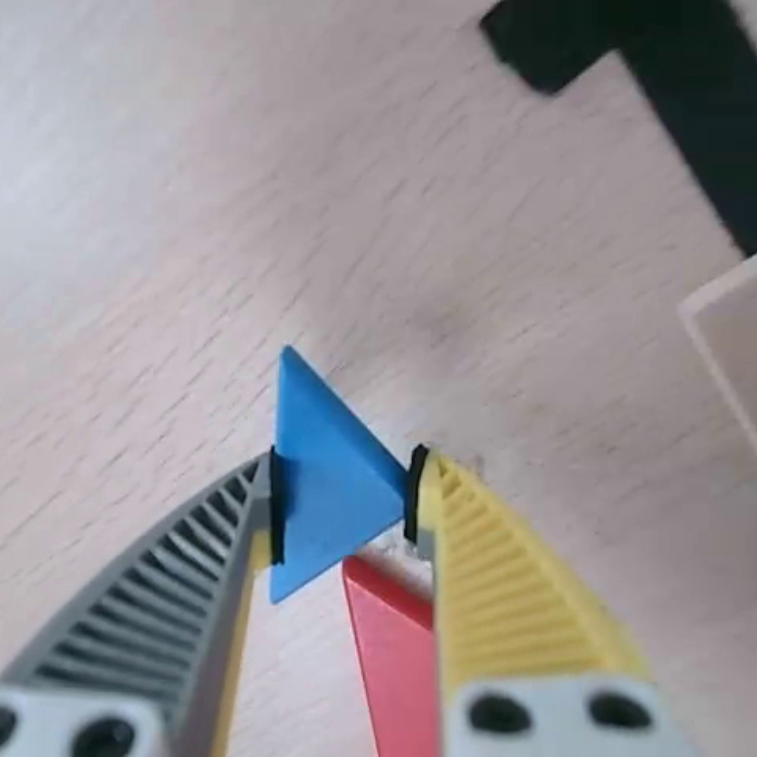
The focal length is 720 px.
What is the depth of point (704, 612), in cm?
16.1
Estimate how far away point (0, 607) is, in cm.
18.0
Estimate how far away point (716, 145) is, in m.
0.127
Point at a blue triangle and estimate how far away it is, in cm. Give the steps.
Position in the image: (324, 458)
Edges: (271, 474), (406, 476)
Apparent span = √((406 − 271)² + (476 − 474)²) = 135 px
True span ≈ 2.3 cm
Distance = focal length × true span / apparent span = 720 × 2.3 / 135 = 12.3 cm
